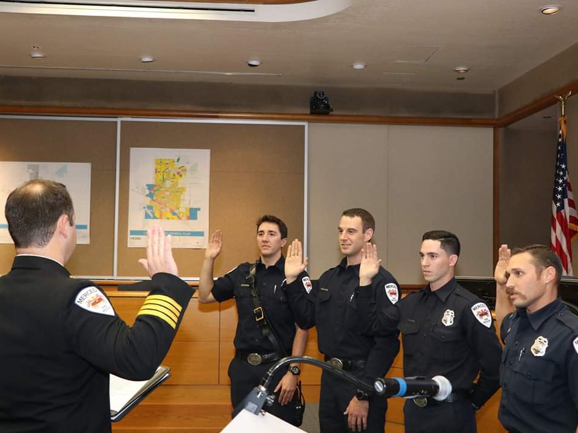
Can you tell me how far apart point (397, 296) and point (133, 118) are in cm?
438

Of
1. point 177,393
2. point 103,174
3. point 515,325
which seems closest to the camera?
point 515,325

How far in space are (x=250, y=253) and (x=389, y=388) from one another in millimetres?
5613

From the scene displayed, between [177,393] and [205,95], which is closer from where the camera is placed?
[177,393]

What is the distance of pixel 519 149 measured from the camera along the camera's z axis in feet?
24.3

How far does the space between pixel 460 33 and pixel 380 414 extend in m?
3.40

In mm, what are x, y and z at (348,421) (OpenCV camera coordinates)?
(317, 1095, 3381)

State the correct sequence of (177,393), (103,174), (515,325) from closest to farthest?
(515,325) < (177,393) < (103,174)

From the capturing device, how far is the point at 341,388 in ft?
11.5

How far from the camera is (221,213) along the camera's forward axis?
6.98 meters

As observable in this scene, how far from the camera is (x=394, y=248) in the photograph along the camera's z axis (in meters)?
7.15

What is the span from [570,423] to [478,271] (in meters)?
4.91

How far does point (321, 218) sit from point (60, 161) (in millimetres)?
2913

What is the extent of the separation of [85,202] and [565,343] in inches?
218

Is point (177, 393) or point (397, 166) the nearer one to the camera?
point (177, 393)

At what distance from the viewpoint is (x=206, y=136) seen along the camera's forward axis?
7037mm

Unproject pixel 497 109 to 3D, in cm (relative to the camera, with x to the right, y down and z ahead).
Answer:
(245, -125, 741)

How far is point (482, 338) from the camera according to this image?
2964 millimetres

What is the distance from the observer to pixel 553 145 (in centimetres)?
756

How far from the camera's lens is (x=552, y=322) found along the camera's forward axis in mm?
2570

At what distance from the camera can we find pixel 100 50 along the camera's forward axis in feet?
19.5

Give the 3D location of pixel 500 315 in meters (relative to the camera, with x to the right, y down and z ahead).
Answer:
(1.10, 0.51, 3.28)
